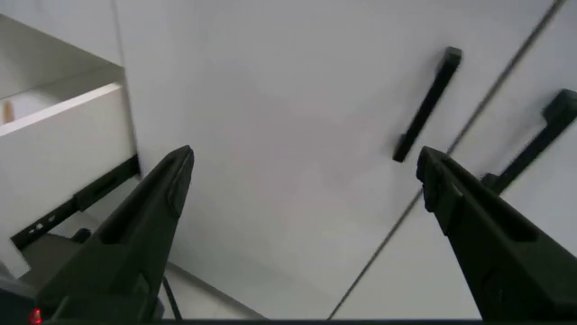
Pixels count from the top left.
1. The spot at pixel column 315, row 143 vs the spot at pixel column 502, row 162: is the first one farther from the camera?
yes
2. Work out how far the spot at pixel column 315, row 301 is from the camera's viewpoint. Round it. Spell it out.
twenty inches
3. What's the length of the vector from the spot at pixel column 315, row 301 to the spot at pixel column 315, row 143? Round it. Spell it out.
twelve inches
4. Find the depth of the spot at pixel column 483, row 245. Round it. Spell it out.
three inches
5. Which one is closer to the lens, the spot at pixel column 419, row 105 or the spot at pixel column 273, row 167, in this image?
the spot at pixel column 419, row 105
